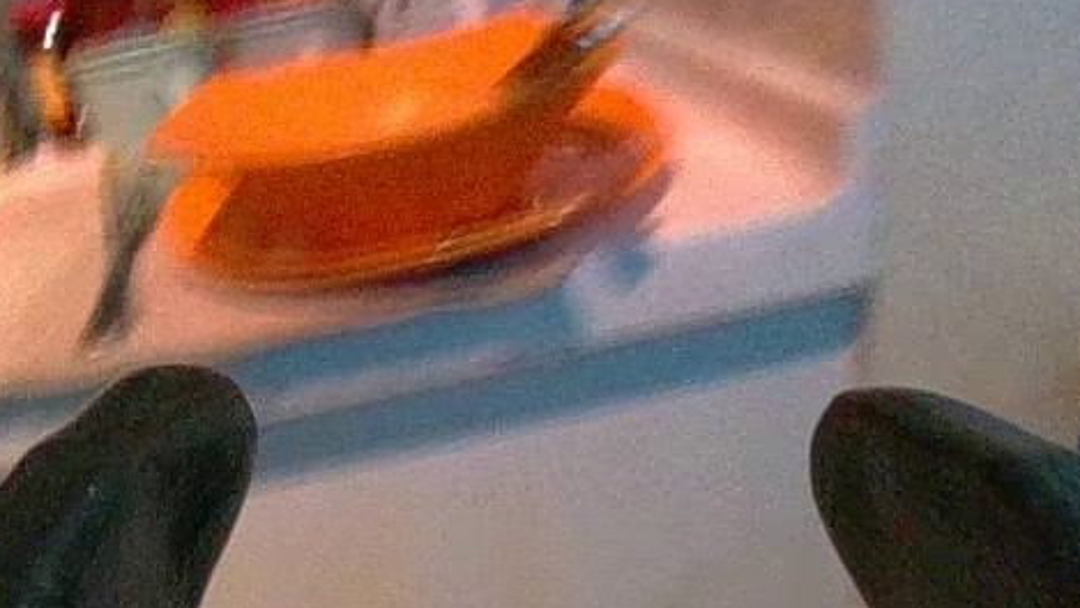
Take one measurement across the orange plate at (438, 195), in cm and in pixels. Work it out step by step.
True size: about 18.2 cm
Endpoints: (183, 253), (666, 145)
Apparent size = sqrt((666 - 183)^2 + (253 - 145)^2) = 495 px
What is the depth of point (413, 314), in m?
0.30
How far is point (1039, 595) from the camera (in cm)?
6.7
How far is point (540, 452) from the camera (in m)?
0.34
